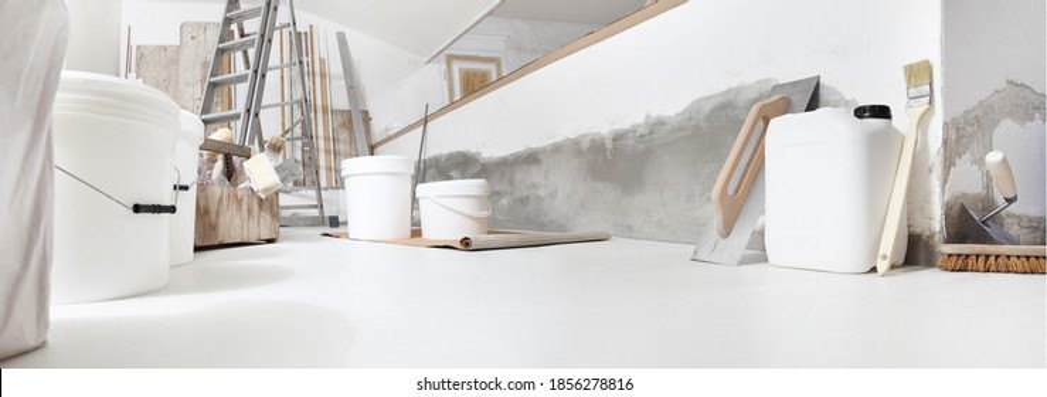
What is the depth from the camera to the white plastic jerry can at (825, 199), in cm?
112.3
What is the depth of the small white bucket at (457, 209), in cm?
219.7
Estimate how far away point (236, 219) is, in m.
2.031
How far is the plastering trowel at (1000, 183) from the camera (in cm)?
105.7
